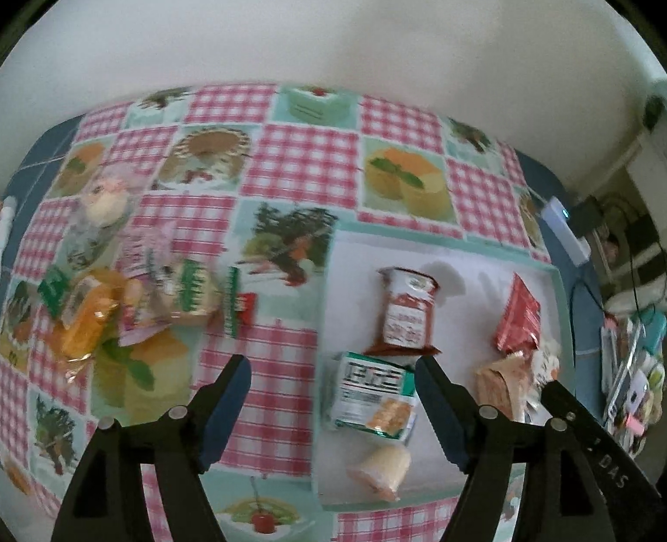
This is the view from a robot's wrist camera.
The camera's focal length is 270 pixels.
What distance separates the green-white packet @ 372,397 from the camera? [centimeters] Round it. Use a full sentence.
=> The range from the camera to the green-white packet @ 372,397 is 17 centimeters.
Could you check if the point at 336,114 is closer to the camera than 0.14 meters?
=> no
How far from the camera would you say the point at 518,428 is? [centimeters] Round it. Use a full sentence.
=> The point at 518,428 appears at a camera distance of 6 centimeters.
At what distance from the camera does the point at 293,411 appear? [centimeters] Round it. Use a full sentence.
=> Looking through the camera, the point at 293,411 is about 18 centimeters away.
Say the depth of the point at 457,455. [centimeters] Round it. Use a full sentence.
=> The point at 457,455 is at a depth of 6 centimeters.
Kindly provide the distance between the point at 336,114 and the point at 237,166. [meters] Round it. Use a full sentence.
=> Going straight from the point at 336,114 to the point at 237,166 covers 0.15 meters.
